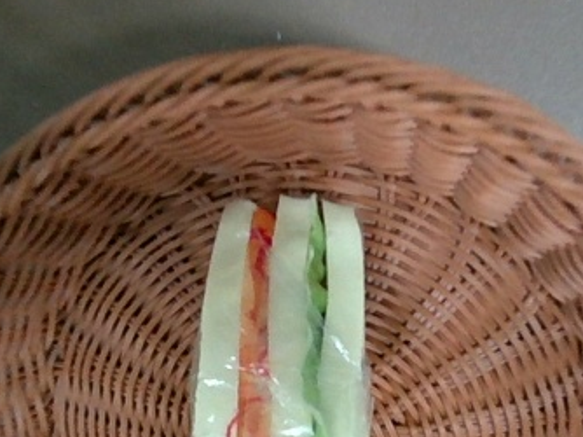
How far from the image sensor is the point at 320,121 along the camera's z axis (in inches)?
8.45

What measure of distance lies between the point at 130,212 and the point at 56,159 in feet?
0.152

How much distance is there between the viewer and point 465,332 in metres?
0.245

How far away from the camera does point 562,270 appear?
0.729 ft

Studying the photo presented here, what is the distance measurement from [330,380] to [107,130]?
102 millimetres

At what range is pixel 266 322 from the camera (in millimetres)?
205

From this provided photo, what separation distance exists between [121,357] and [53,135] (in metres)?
0.097

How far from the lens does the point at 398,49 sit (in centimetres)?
24.7

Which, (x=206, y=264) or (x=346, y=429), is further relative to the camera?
(x=206, y=264)

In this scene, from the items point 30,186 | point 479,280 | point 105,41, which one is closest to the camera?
point 30,186

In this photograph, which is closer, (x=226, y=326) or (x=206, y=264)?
(x=226, y=326)

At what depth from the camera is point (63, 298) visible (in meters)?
0.267

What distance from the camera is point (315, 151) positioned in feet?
0.775

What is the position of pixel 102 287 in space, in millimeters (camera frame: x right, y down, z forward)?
(-75, 28, 268)

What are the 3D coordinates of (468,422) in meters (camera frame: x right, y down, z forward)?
(0.067, 0.077, 0.248)

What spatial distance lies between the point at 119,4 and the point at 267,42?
58 mm

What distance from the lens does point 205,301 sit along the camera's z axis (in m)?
0.210

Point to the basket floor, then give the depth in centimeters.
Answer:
(534, 364), 24.4 centimeters
